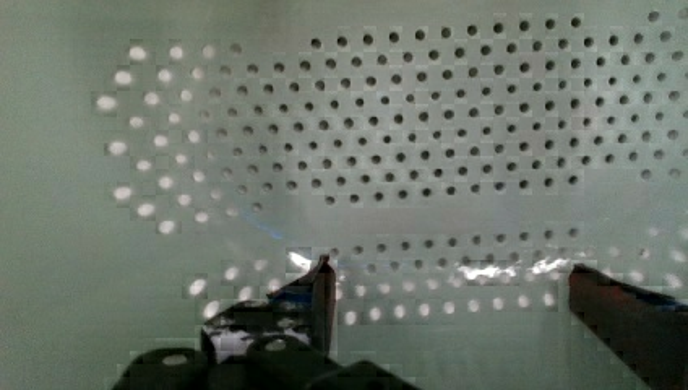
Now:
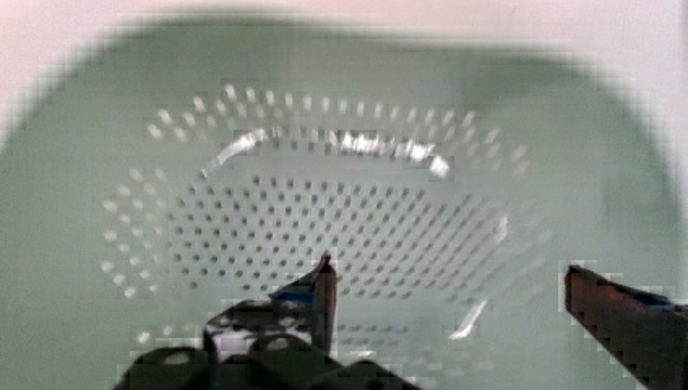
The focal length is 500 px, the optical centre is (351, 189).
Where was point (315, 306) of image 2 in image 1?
on the gripper
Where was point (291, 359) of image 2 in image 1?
on the gripper
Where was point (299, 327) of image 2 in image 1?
on the gripper
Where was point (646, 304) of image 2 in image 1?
on the gripper
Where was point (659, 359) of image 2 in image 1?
on the gripper
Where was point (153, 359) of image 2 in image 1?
on the gripper
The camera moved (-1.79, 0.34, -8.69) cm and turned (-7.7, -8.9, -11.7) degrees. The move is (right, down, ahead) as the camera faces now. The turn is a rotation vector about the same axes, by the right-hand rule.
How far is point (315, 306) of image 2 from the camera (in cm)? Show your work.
In image 1: it moves with the camera, so can't triangulate
Depth ≈ 12.4 cm
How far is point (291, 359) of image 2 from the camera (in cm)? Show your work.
In image 1: it moves with the camera, so can't triangulate
Depth ≈ 9.8 cm
